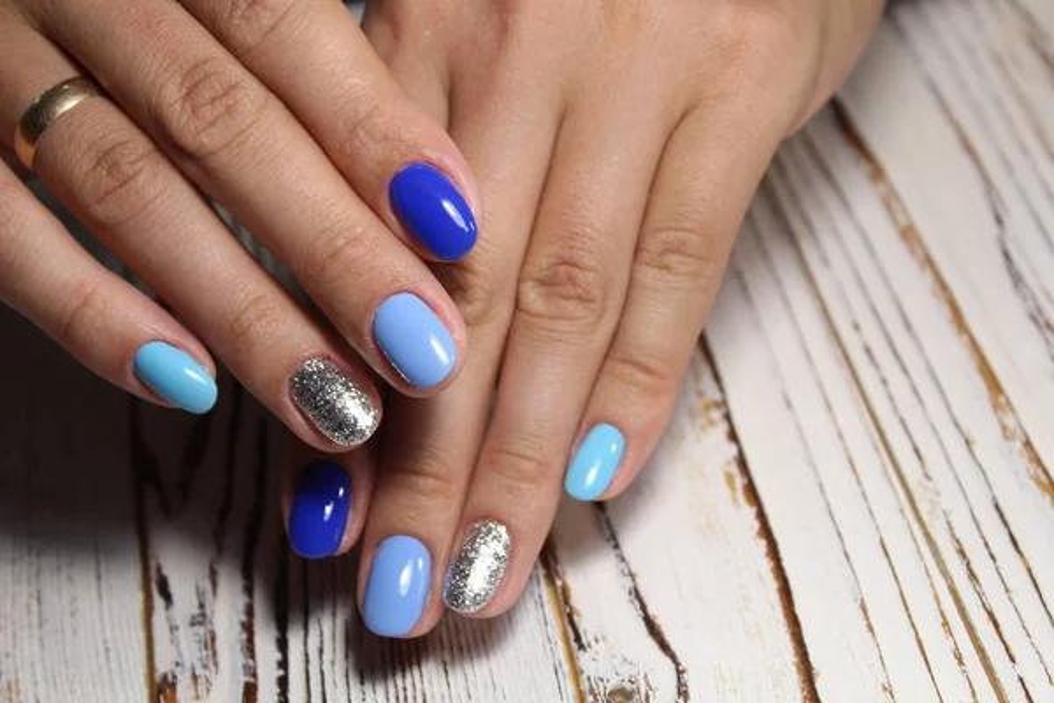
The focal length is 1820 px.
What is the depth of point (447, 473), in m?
0.322
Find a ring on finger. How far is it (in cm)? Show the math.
Position in the image: (50, 113)
Endpoints: (14, 152), (86, 76)
Span in the image = sqrt((86 - 14)**2 + (152 - 76)**2) = 105 px
Physical span ~ 1.8 cm
Distance from the camera = focal length * physical span / span in the image = 1820 * 1.8 / 105 = 31.2 cm
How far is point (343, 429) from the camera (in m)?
0.302
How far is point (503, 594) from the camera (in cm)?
31.4
